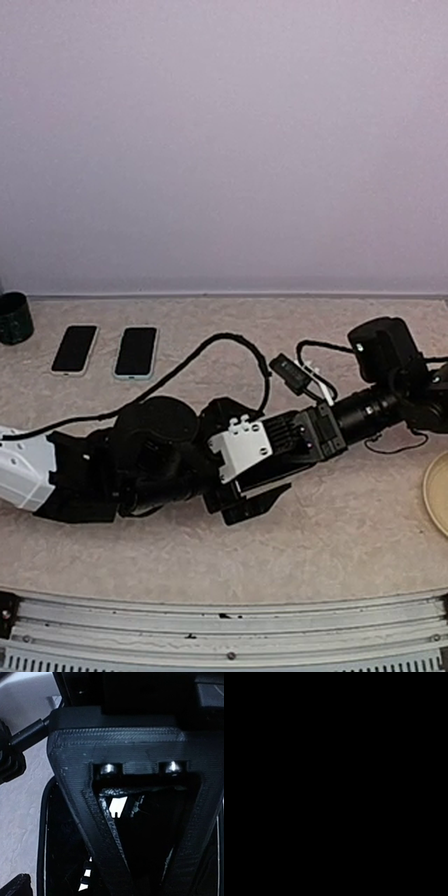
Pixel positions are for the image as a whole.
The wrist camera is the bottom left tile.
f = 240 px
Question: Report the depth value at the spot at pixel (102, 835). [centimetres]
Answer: Roughly 7.8 centimetres.

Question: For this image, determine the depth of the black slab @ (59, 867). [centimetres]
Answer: Roughly 9.0 centimetres.

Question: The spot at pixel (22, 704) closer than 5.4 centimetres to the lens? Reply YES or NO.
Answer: NO.

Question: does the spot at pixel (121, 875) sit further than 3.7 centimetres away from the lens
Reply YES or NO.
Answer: YES.

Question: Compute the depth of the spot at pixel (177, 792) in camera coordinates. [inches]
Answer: Roughly 3.3 inches.

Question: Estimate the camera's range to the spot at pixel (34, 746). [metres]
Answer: Roughly 0.617 metres.

